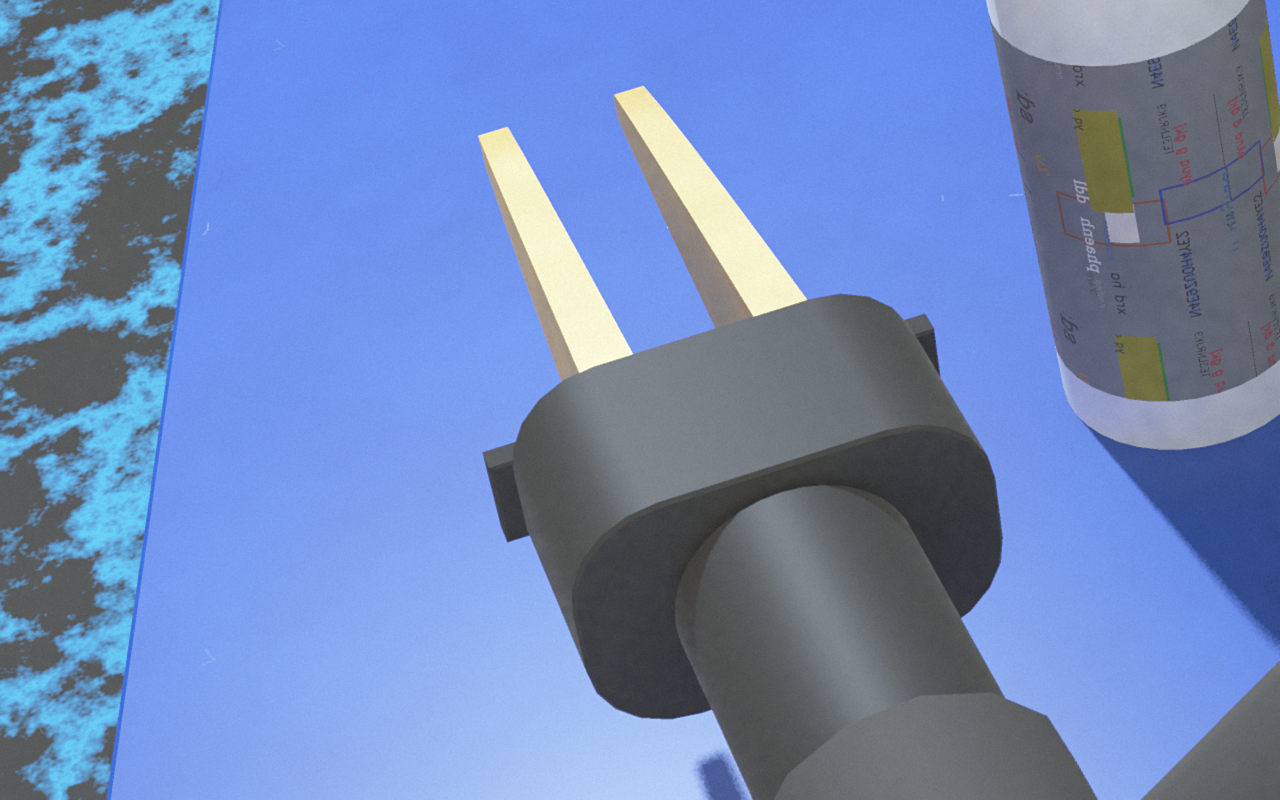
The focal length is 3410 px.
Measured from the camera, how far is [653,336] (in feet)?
2.84

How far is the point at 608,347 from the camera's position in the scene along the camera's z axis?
64.5 centimetres

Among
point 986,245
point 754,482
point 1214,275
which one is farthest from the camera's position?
point 986,245

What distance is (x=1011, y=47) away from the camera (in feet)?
2.41

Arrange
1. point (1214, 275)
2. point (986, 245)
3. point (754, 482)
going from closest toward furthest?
point (754, 482) → point (1214, 275) → point (986, 245)

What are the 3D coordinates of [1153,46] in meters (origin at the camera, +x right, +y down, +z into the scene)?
(0.108, -0.074, 0.717)

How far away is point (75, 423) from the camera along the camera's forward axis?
207.5 cm

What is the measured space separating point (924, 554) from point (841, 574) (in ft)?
0.09

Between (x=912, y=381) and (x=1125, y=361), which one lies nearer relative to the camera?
(x=912, y=381)

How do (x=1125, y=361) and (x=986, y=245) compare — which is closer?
(x=1125, y=361)

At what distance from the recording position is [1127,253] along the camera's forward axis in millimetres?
754

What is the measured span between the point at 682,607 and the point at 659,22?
0.40 m

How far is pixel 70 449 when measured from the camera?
6.747 feet

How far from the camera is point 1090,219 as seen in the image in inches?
29.61

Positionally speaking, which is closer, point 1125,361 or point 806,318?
point 806,318

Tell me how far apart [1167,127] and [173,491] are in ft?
0.92

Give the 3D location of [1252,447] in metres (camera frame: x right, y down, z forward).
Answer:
(0.141, 0.011, 0.785)

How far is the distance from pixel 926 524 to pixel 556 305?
0.09m

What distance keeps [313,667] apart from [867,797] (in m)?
0.29

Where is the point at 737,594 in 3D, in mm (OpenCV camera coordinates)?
(17, 33, 586)

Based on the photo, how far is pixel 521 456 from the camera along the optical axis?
63.0 centimetres

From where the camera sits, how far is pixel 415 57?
3.248ft

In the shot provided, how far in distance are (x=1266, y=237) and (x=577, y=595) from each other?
0.23 metres
